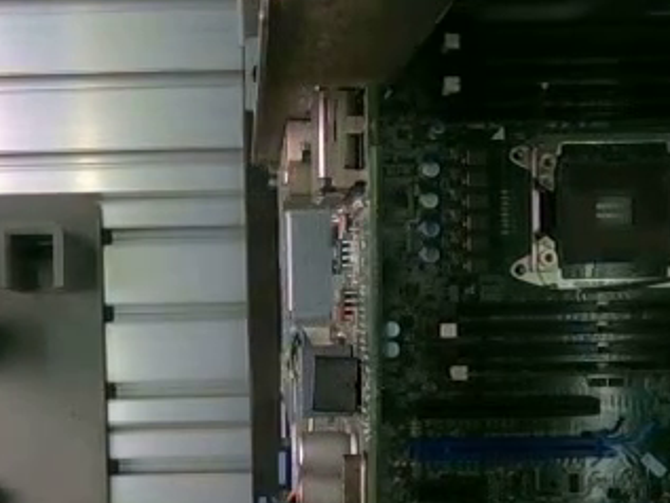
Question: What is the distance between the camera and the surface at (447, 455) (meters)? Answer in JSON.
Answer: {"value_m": 0.405}

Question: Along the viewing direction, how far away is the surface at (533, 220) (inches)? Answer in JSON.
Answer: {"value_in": 16.5}

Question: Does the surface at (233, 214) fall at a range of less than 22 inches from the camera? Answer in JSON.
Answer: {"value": true}

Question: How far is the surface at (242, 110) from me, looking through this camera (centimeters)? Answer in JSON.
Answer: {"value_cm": 43.3}

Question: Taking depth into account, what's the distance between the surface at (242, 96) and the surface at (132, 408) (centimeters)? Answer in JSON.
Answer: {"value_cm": 16.9}

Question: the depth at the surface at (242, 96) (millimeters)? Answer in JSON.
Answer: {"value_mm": 434}

